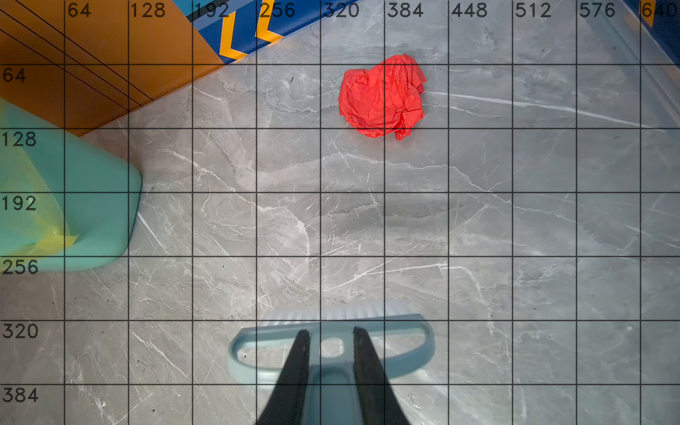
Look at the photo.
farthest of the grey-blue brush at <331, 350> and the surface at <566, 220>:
The surface at <566, 220>
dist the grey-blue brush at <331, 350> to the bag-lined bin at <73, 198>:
450 mm
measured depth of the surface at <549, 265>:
221 mm
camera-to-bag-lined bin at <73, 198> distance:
338 mm
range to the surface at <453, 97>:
298 mm
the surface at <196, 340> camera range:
318 mm
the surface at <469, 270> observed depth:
241 mm
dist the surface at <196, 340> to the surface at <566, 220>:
441 mm
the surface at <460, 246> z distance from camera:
249 mm
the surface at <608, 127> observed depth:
237 mm
